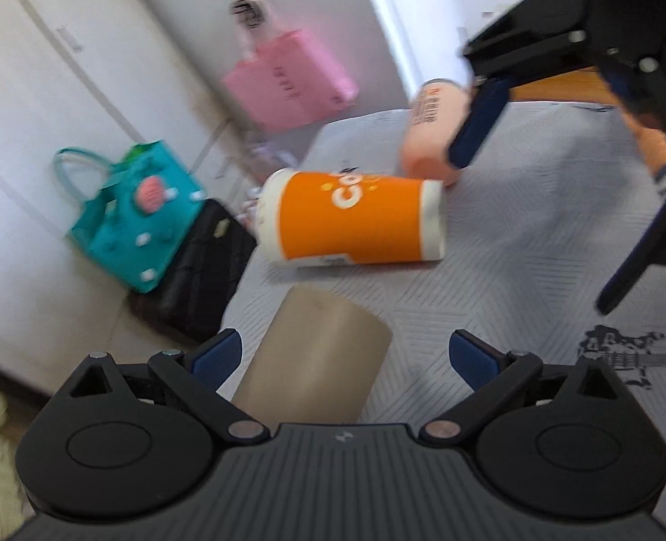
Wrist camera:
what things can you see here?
cups, bags, a patterned cloth, cabinets, robot grippers
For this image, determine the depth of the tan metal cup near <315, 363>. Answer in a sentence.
The camera is 7.1 inches from the tan metal cup near <315, 363>.
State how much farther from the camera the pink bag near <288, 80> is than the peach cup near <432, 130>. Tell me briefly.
22.5 inches more distance.
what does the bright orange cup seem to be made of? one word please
paper
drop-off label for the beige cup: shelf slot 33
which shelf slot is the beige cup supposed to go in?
the beige cup should go in shelf slot 33.
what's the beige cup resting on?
the light patterned cloth
